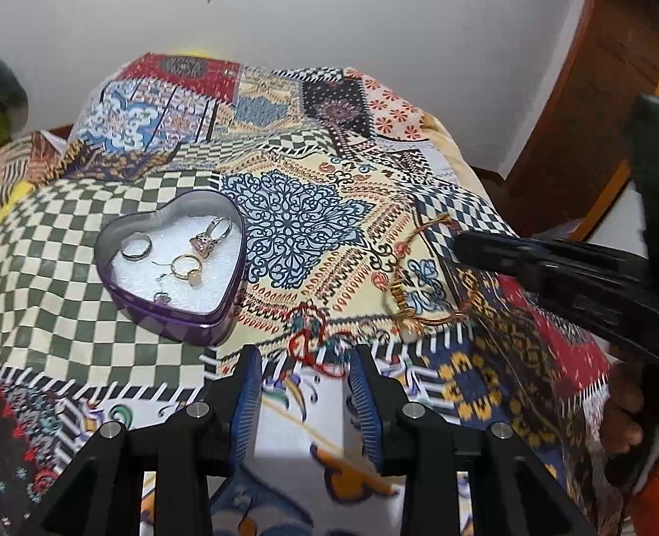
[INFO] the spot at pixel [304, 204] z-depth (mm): 250
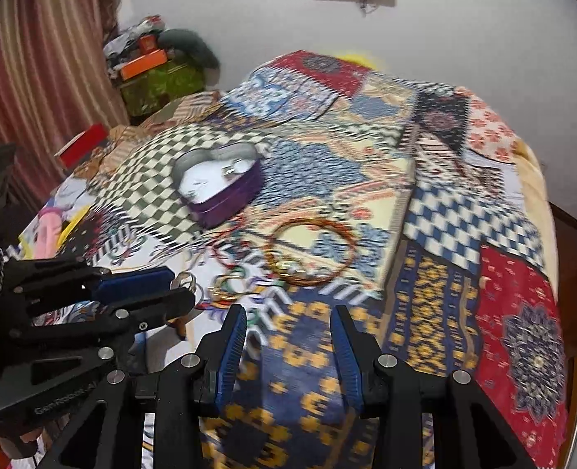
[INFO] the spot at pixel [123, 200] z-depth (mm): 259
